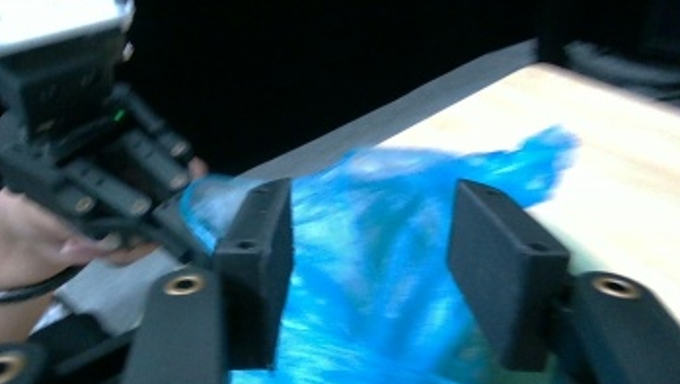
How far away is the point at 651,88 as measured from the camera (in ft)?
4.71

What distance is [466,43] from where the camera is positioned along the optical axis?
143.1 cm

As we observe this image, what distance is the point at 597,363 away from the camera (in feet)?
0.19

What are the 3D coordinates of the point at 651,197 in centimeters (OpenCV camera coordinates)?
(30.6, 0.6, 41.9)

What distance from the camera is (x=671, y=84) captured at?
1.40 m

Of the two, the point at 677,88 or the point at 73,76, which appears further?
the point at 677,88

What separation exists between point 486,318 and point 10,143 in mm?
211

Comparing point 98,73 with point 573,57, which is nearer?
point 98,73

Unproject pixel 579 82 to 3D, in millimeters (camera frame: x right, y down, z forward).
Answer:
(331, -151, 591)

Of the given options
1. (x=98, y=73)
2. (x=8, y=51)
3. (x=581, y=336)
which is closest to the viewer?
(x=581, y=336)

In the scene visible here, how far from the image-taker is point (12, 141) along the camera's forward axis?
0.617 feet

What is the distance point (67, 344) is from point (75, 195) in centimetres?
37.4

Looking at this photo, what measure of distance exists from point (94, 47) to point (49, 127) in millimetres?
44

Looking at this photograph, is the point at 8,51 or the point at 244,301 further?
the point at 8,51

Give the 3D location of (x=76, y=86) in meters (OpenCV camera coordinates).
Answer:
(-0.123, -0.049, 0.194)

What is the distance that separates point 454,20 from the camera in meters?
1.36

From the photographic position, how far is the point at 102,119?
205 mm

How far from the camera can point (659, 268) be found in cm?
36.4

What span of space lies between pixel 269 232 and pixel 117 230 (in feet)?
0.44

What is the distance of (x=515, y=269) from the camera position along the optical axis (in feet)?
0.24

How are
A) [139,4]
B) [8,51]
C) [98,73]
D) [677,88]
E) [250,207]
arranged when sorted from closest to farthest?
[250,207] < [8,51] < [98,73] < [139,4] < [677,88]

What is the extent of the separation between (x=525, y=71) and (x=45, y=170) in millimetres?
650

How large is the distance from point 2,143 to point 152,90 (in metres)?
0.94
